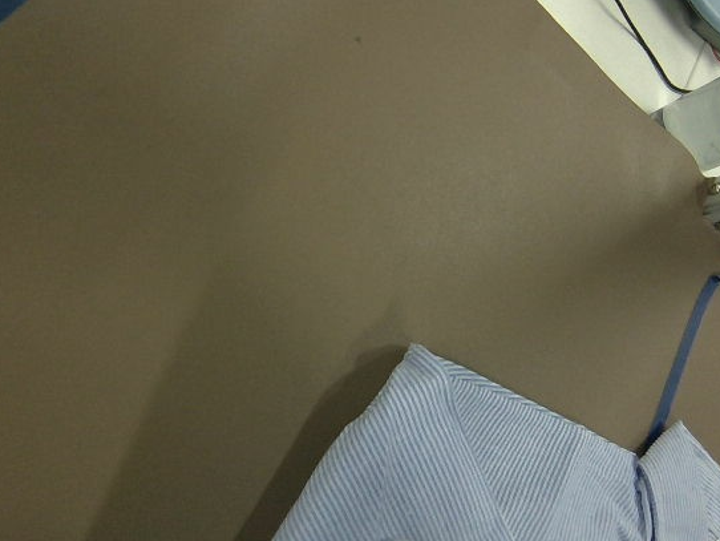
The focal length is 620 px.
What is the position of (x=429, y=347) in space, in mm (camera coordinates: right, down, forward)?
(35, 38, 309)

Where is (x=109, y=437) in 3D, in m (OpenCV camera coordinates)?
(-0.096, 0.064, 0.237)

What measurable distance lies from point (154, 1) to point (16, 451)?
0.638 feet

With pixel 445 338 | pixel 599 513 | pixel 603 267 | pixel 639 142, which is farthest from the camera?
pixel 639 142

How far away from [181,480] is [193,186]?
0.122m

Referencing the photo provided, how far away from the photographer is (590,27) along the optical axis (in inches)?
21.97

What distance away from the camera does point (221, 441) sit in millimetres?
256

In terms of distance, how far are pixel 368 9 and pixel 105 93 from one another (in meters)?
0.145

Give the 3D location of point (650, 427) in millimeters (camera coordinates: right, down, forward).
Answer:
(172, 93, 371)

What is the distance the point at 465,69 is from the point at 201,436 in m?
0.239

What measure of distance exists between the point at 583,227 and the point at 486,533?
7.15 inches

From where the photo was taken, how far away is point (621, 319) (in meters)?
0.372

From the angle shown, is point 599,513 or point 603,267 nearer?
point 599,513

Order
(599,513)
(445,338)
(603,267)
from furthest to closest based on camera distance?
(603,267)
(599,513)
(445,338)

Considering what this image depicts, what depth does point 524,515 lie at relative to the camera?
0.314 meters

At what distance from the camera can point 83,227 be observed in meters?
0.245

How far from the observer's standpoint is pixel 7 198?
234mm

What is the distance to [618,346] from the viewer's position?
368 mm

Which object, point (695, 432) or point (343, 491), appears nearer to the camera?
point (343, 491)

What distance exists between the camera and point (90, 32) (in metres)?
0.257

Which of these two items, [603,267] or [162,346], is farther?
[603,267]

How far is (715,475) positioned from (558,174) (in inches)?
8.20

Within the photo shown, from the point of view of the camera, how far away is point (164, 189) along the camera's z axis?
0.858ft
